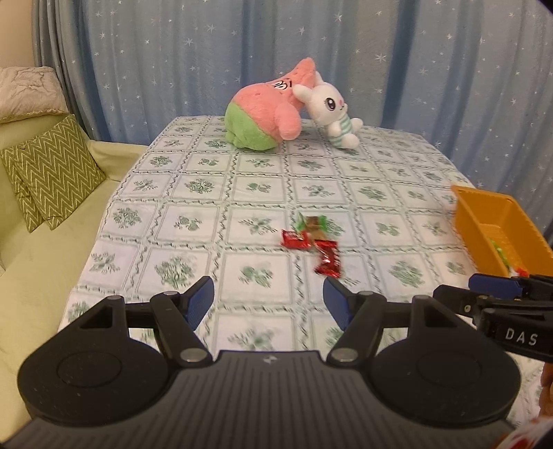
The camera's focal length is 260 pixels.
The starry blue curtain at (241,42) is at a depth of 28 inches.
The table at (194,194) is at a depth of 16 inches.
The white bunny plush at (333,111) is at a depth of 19 inches.
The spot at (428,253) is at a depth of 13 inches.
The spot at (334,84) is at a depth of 29 inches.
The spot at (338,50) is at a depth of 26 inches.
